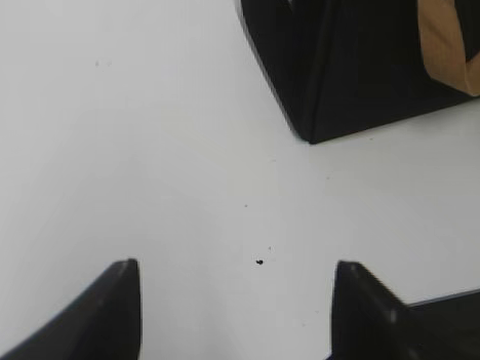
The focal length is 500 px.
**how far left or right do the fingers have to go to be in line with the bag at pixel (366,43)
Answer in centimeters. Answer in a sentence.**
To be in line with the bag at pixel (366,43), the fingertips should slide 7.8 cm right.

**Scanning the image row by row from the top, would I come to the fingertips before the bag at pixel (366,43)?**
No.

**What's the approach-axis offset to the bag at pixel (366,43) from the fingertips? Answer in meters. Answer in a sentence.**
The approach-axis offset between the TCP and the bag at pixel (366,43) is 0.206 m.

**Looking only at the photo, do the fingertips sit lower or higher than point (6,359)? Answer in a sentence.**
The fingertips are higher in the photo.

